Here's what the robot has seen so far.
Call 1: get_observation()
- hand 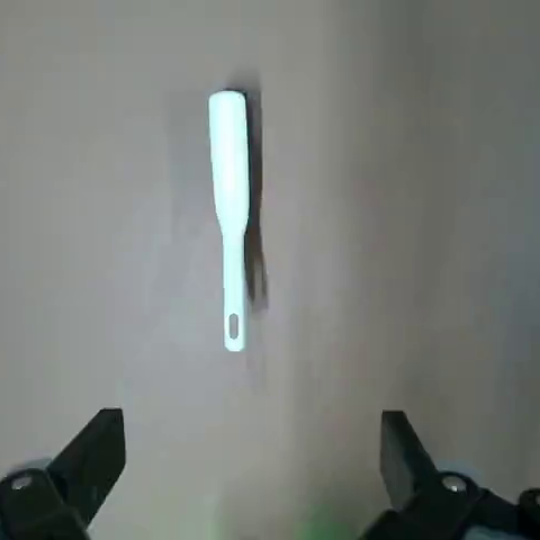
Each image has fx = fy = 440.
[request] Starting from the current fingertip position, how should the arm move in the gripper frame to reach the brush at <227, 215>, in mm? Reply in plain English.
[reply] 53 mm to the left, 75 mm up and 333 mm forward.
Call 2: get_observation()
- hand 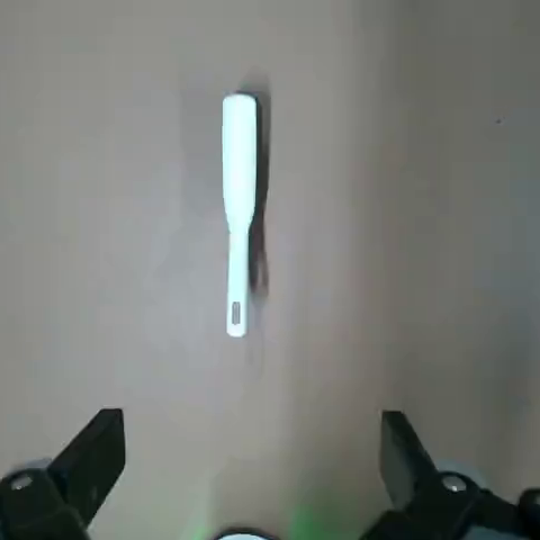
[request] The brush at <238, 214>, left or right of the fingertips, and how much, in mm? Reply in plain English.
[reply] 45 mm to the left.
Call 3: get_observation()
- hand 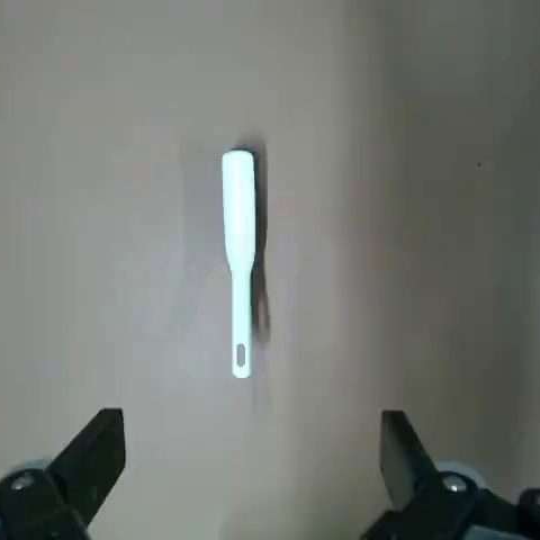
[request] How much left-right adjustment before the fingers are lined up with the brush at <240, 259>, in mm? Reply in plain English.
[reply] Roughly 46 mm to the left.
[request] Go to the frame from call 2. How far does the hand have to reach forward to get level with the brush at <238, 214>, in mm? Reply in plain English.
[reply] I'd say 371 mm.
